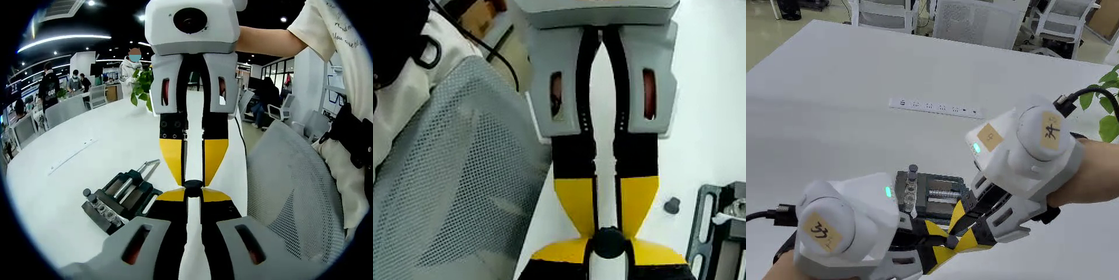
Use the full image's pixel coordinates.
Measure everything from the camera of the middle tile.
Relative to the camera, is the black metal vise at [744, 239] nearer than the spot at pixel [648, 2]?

no

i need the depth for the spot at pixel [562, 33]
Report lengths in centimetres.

11.5 cm

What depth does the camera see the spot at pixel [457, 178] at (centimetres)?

26.4 cm

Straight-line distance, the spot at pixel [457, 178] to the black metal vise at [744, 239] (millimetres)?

320 mm

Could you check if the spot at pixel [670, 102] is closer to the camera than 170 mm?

yes

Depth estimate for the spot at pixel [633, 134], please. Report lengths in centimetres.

11.7 cm

